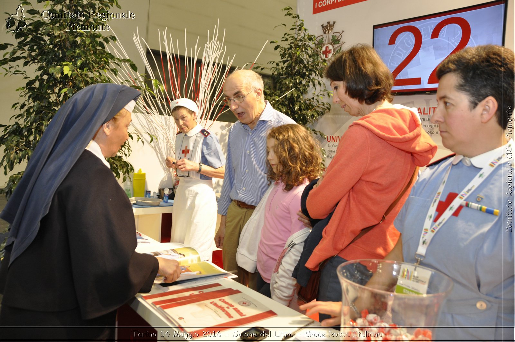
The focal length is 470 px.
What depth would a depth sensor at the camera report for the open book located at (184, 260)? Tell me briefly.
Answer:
About 1.44m.
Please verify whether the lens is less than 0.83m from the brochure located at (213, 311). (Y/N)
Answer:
N
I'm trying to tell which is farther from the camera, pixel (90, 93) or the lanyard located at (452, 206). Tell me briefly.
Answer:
I'd go with pixel (90, 93).
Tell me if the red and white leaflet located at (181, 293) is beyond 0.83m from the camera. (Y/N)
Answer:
Y
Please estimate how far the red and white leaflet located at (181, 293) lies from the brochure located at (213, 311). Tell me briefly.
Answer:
That's roughly 0.14m.
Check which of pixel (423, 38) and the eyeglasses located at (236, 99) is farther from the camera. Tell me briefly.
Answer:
Pixel (423, 38) is the more distant one.
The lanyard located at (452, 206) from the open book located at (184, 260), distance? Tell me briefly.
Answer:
Approximately 0.81m.
